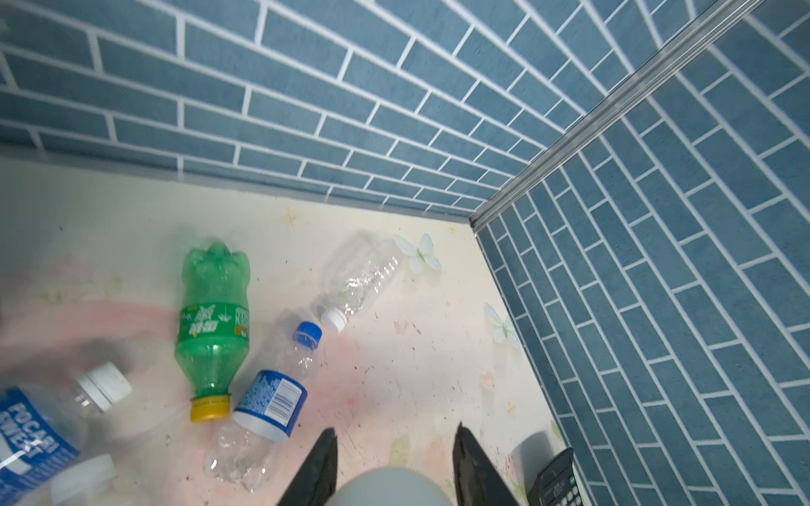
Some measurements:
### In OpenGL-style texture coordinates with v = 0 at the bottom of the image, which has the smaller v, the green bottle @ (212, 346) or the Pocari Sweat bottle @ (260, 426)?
the Pocari Sweat bottle

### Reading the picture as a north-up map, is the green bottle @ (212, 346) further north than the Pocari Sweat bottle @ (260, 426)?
yes

